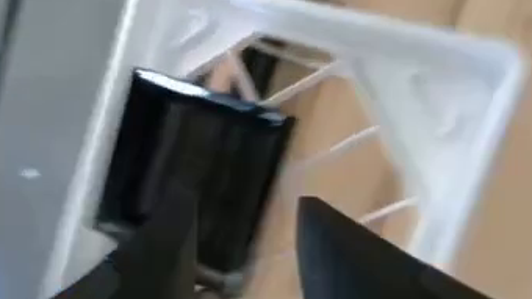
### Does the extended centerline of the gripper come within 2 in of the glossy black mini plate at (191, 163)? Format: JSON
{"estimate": true}

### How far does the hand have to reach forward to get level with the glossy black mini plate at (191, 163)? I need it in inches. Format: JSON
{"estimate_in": 2.5}

